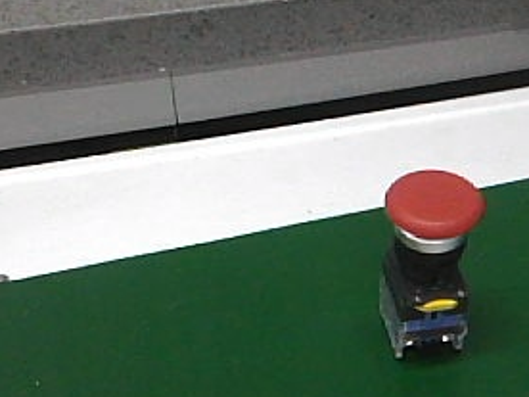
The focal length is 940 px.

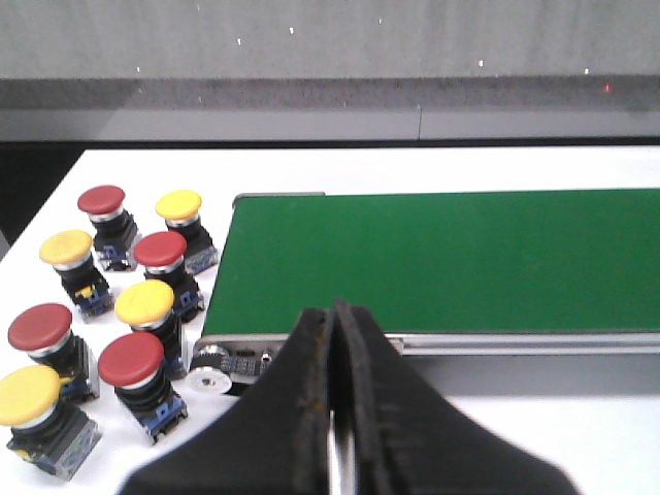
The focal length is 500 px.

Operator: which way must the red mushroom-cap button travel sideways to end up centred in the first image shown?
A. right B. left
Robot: B
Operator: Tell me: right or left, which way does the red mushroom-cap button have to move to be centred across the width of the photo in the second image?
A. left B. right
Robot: B
